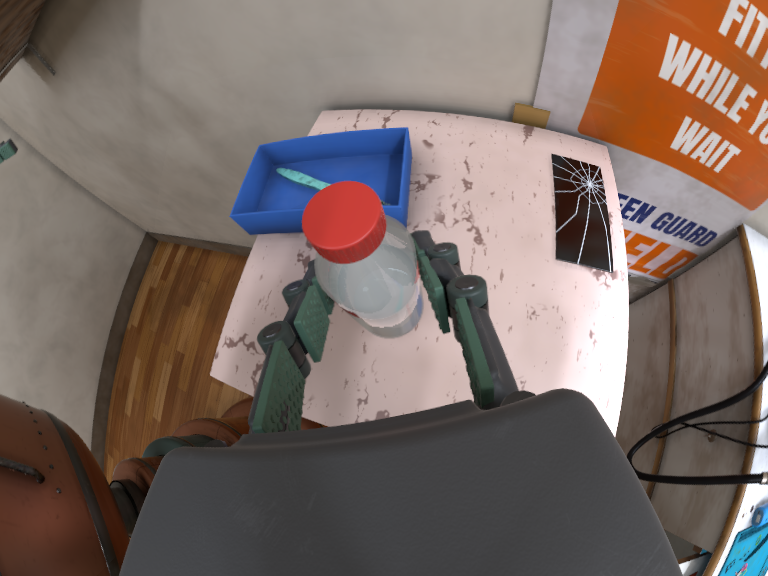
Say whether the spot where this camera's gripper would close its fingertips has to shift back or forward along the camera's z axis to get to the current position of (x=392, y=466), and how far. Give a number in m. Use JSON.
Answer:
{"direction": "back", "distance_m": 0.131}

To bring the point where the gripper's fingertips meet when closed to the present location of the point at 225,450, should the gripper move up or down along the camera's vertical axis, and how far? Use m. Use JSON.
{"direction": "down", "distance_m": 0.040}

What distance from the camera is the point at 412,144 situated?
335 millimetres

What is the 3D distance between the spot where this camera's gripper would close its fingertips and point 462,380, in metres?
0.133

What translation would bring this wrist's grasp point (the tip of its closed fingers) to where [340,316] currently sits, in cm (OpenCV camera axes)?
(-3.5, 3.4, 10.7)

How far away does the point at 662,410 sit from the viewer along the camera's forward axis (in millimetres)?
425

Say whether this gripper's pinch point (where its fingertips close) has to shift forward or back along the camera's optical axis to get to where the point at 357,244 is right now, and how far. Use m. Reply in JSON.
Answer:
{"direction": "back", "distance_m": 0.062}

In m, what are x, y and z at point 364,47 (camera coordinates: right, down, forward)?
(-0.024, -0.299, 0.282)

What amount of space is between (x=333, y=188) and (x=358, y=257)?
0.032m

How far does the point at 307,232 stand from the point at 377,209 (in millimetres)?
29

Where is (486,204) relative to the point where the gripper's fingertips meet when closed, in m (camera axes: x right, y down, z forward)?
(0.115, -0.081, 0.120)

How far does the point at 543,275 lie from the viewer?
10.07 inches

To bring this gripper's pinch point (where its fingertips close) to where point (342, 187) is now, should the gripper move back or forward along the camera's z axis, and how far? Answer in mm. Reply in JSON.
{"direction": "back", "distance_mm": 53}

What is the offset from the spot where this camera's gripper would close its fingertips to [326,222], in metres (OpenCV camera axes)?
(-0.016, -0.018, -0.057)

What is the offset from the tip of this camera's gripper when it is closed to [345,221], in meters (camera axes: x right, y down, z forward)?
(-0.008, -0.018, -0.059)

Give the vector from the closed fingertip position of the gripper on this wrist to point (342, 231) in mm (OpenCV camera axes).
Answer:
(-9, -14, -60)

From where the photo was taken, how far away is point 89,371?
1.067m

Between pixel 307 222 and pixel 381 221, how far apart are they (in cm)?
3.0

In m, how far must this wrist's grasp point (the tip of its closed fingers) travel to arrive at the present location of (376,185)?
0.181

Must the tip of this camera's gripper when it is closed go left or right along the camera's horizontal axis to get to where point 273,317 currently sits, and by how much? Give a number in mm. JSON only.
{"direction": "left", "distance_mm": 107}
